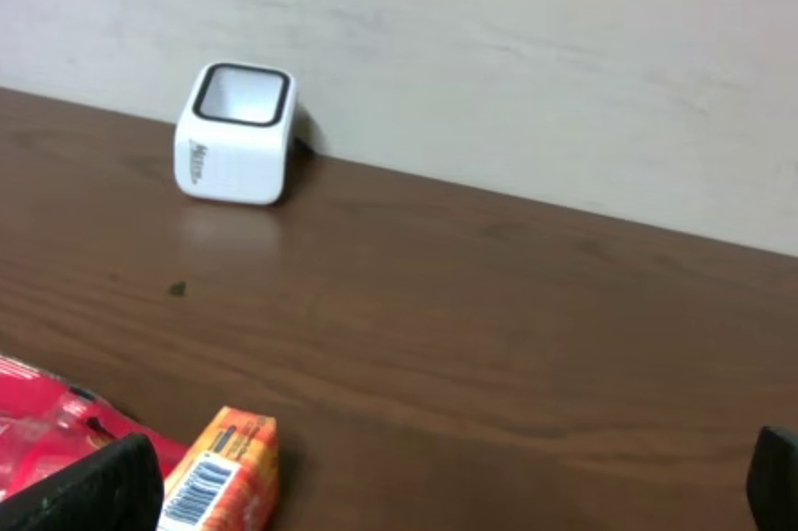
Query: How far do I need to slide sideways to line up with the small orange-edged packet? No need to be exact.
Result: left 8 cm
Query: what's the forward distance to the small orange-edged packet from the fingertips along the gripper's axis
No need to be exact.
Result: 9 cm
Query: How far is the package located at (24, 423) beyond where the jaws currently end, along the gripper axis? No need to be exact.
Result: 11 cm
Query: What's the lateral misalignment of the package located at (24, 423) relative to the jaws? No need to be exact.
Result: left 17 cm
